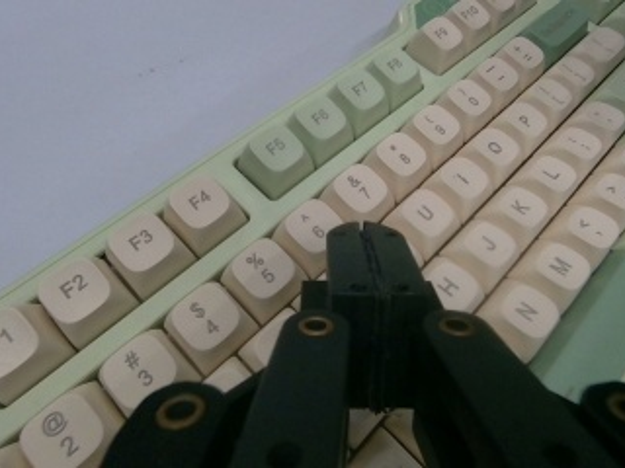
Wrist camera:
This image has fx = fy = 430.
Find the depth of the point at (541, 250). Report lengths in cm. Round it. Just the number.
12
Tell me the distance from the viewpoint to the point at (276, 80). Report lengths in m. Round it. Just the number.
0.20
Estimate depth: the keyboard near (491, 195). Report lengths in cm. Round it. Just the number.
14
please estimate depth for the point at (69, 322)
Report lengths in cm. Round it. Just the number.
10
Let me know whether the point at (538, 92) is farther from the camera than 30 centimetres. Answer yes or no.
No.
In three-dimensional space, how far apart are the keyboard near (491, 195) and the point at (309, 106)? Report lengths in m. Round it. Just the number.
0.07
